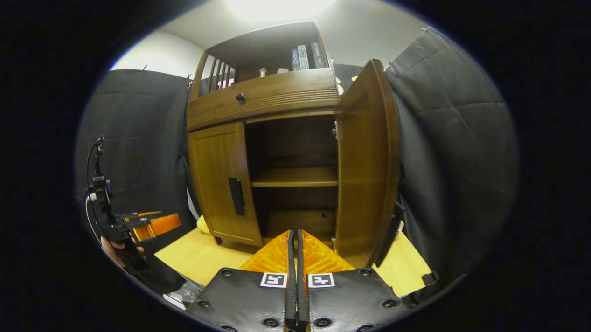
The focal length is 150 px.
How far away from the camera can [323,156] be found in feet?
2.448

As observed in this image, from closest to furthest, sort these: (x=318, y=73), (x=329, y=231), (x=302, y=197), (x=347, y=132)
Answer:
(x=347, y=132)
(x=318, y=73)
(x=329, y=231)
(x=302, y=197)

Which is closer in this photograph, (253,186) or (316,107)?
(316,107)

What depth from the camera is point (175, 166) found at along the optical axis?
81.9 centimetres

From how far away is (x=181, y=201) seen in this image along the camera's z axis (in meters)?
0.858

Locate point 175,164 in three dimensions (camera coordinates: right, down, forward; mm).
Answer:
(-861, -16, 814)

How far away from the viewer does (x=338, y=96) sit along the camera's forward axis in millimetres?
352

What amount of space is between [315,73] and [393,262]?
0.819m

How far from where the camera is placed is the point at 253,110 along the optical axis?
0.399 meters

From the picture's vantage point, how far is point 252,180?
49.3 cm

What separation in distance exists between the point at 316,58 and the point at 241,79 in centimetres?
52.6

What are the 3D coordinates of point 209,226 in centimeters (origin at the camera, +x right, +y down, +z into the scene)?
(-40.5, 32.0, 56.5)

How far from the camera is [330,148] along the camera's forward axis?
2.397 feet

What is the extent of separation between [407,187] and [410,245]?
0.527 metres

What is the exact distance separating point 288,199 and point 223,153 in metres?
0.502

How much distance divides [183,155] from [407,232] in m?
1.772

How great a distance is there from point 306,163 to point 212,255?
72.1 centimetres

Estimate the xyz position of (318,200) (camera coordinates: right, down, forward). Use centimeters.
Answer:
(12.8, 21.8, 81.0)

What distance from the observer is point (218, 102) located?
419 millimetres

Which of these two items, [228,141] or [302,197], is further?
[302,197]

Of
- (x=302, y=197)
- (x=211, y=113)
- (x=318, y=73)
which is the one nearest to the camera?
(x=318, y=73)

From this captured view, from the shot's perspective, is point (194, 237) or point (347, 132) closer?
point (347, 132)

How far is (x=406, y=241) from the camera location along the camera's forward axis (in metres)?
0.475
